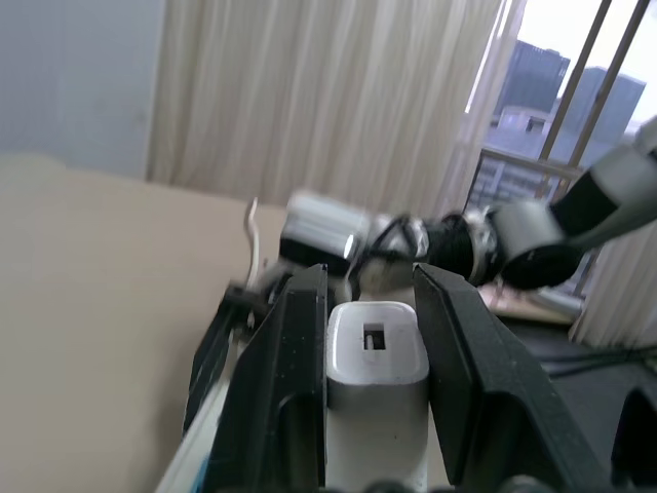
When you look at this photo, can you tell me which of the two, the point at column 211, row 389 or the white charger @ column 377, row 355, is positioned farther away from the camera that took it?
My answer is the point at column 211, row 389.
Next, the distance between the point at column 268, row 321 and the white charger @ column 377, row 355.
The distance is about 2.5 cm.
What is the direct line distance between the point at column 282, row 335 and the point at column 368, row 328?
roughly 2.9 cm
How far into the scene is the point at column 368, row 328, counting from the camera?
That's 9.3 cm.
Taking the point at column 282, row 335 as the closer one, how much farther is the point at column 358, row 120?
Roughly 129.1 cm farther from the camera.
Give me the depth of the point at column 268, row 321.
It's about 7.5 cm away.
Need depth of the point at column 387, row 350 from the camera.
8.6 cm or so.
